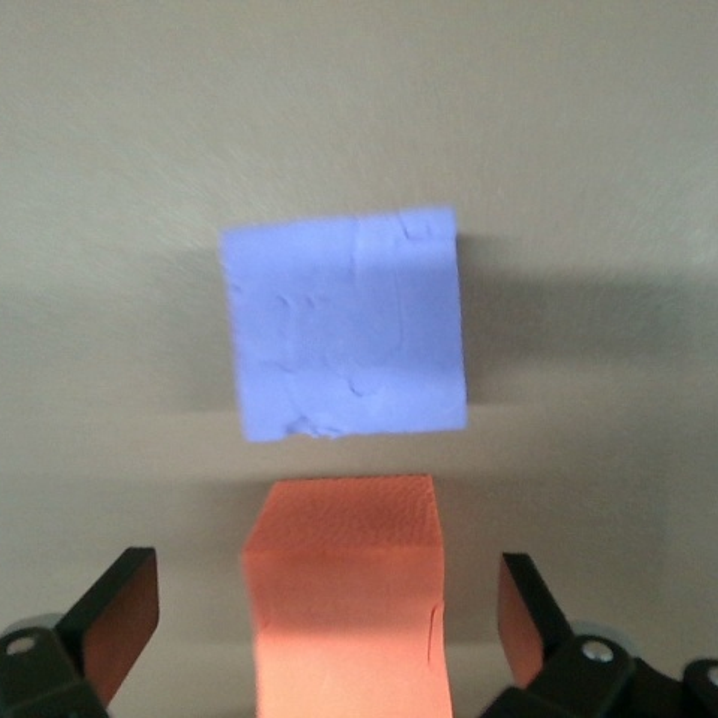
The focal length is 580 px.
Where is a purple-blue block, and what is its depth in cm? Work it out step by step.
Position in the image: (346, 302)
Edges: (233, 331), (459, 318)
Span in pixels = √((459 − 233)² + (331 − 318)²) = 226 px
Actual span ≈ 6.0 cm
Depth = focal length × actual span / span in pixels = 580 × 6.0 / 226 = 15.4 cm
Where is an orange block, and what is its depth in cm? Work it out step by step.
Position in the image: (341, 552)
Edges: (252, 604), (442, 595)
Span in pixels = √((442 − 252)² + (604 − 595)²) = 190 px
Actual span ≈ 5.5 cm
Depth = focal length × actual span / span in pixels = 580 × 5.5 / 190 = 16.8 cm
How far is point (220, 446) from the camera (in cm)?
22.1
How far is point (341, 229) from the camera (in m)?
0.15
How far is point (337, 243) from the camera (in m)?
0.15
